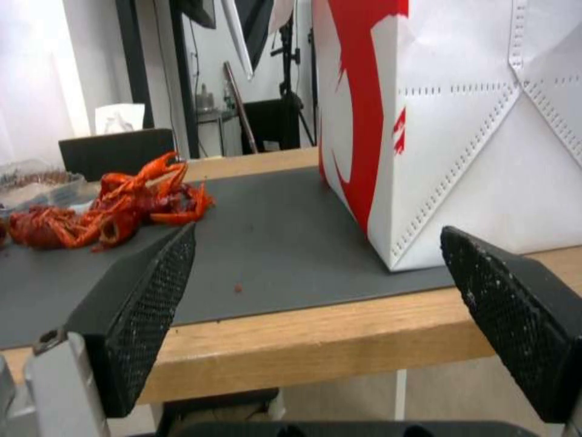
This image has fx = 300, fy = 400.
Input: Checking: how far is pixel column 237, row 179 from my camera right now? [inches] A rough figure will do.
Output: The depth is 21 in.
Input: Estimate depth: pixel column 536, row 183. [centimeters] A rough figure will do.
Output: About 22 cm from the camera.
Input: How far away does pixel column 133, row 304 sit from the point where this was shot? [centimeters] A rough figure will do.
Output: The depth is 8 cm.
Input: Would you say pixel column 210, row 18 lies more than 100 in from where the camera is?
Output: No
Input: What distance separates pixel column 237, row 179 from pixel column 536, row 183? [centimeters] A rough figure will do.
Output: 43 cm
